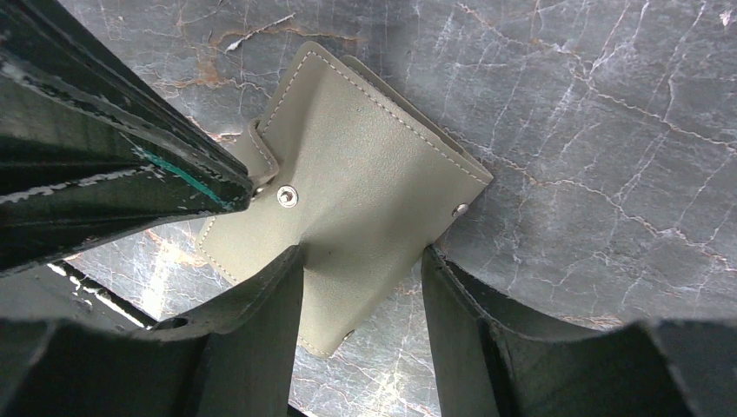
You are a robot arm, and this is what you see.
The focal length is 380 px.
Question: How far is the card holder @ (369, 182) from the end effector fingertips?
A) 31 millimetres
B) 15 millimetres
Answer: A) 31 millimetres

